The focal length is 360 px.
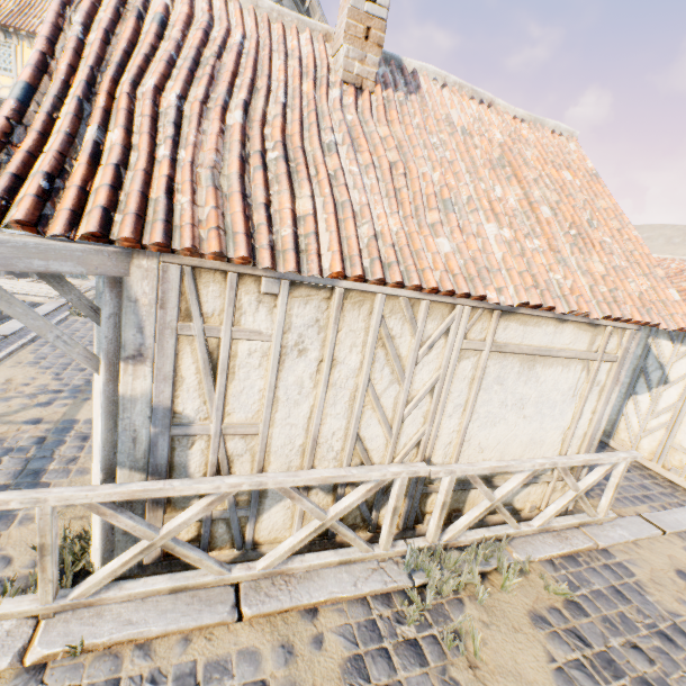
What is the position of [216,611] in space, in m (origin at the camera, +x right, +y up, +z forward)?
(-1.07, -2.26, 3.10)

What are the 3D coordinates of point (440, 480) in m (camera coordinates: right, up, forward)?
(1.15, -1.63, 4.27)

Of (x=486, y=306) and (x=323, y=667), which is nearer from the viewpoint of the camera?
(x=323, y=667)

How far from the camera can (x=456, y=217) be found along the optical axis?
12.8ft

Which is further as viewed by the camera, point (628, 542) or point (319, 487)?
point (628, 542)

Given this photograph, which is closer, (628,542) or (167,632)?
(167,632)

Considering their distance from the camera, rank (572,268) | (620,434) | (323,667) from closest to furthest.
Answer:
(323,667)
(572,268)
(620,434)

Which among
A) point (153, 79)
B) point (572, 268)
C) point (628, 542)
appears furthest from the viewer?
point (628, 542)

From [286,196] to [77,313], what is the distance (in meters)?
10.1

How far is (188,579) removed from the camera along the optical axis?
3.16 m

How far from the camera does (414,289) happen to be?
3.28 meters

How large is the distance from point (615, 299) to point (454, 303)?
95.9 inches

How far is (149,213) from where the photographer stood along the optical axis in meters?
2.57

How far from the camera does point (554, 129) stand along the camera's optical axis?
6518mm

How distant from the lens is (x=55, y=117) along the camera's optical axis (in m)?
2.69

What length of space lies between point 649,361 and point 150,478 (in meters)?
9.15

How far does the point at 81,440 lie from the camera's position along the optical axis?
5.02 metres

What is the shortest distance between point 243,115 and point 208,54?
3.38 ft

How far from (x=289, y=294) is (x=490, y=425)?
9.51 feet

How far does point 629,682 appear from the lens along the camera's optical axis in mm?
3180

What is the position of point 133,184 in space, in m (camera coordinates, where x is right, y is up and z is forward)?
(-1.51, 1.14, 2.59)

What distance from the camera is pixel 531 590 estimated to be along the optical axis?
12.9 feet

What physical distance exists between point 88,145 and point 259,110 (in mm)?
1639
